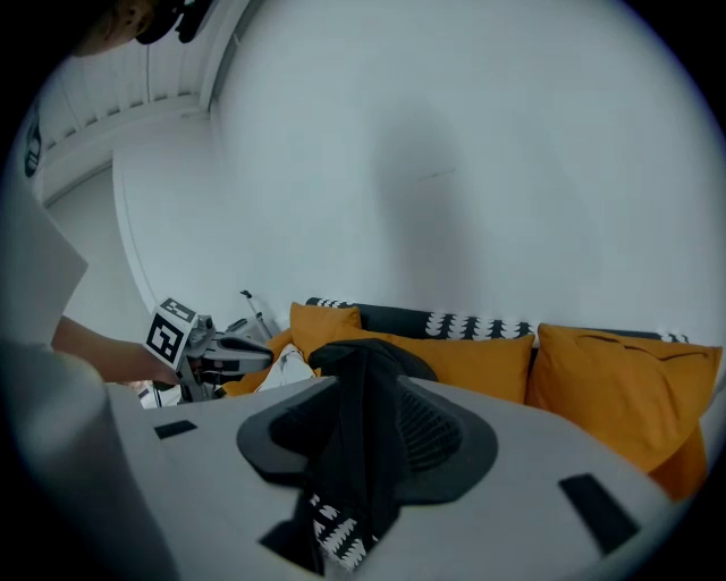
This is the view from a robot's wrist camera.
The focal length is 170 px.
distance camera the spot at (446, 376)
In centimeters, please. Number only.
30.8

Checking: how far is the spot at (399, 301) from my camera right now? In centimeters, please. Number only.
60.7

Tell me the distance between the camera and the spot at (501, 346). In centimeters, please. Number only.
29.3

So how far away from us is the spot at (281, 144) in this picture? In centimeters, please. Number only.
64.7

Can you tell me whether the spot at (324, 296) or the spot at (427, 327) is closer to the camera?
spot at (427, 327)

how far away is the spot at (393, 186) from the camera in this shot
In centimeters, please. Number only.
44.8

